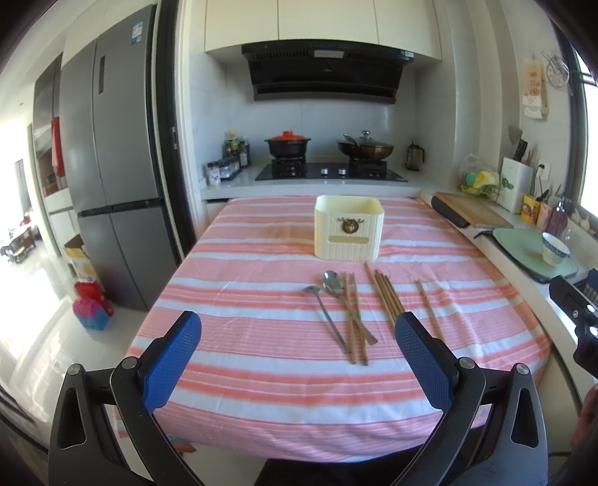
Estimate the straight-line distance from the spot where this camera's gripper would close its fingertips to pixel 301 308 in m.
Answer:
0.304

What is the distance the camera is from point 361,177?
3.498 feet

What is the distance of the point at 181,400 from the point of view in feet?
0.812

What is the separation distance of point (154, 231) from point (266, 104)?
102.2 cm

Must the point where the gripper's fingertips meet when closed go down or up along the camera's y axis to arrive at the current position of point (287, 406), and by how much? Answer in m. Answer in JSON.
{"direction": "down", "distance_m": 0.176}

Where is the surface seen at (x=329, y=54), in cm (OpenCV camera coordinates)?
(16.9, -102.4, 90.2)

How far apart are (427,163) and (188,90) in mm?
1357

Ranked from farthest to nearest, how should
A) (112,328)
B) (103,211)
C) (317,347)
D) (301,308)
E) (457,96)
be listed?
(112,328) > (103,211) > (457,96) > (301,308) > (317,347)

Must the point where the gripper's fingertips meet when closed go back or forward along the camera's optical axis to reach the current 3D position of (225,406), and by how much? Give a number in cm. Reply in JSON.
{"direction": "forward", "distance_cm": 11.9}

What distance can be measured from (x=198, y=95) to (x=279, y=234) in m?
0.807

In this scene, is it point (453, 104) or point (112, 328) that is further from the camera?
point (112, 328)

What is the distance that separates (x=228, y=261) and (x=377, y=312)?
1.214 feet

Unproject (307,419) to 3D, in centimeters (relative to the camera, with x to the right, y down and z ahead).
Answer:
(1.4, 22.0, 23.6)

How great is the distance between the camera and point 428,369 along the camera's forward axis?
0.072 m

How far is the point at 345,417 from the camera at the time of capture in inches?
9.26

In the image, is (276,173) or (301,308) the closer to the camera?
(301,308)

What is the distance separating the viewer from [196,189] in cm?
94.2

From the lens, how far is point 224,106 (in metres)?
1.202

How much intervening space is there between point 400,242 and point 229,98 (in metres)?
1.364

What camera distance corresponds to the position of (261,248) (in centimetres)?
61.6

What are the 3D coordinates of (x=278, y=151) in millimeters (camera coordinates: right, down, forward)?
(-97, -498, 1132)

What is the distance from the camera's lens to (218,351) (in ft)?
1.093

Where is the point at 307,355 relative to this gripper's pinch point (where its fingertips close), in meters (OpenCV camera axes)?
(0.015, 0.133, 0.201)

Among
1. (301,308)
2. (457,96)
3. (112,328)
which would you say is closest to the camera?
(301,308)

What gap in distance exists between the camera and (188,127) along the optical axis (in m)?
0.804

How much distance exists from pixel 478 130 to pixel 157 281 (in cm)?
201.4

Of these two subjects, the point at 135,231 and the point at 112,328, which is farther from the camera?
the point at 112,328
